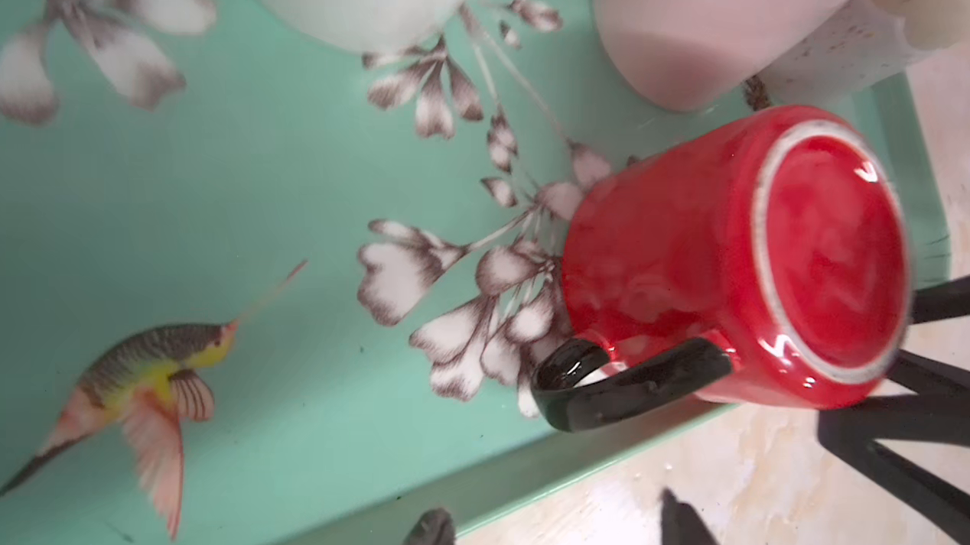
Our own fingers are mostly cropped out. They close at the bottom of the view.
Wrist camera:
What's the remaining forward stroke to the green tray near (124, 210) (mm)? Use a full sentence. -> The approach-axis offset between the TCP and the green tray is 71 mm.
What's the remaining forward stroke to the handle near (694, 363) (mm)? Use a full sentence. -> The approach-axis offset between the TCP and the handle near (694, 363) is 46 mm.
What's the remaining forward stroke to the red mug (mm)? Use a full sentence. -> The approach-axis offset between the TCP and the red mug is 56 mm.
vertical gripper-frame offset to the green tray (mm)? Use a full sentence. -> In the gripper frame, the vertical correction needed to align with the green tray is 33 mm up.
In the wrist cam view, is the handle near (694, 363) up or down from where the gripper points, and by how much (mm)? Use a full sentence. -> Measured in the wrist cam image, the handle near (694, 363)'s vertical distance from the end effector's aim line is 3 mm up.
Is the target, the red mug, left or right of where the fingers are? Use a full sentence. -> The lateral correction needed for the red mug is to the right.
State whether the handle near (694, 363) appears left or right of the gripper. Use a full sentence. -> Horizontally, the handle near (694, 363) is offset from the gripper to the right.
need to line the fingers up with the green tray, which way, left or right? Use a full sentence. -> With the gripper as reference, the green tray sits to the left.
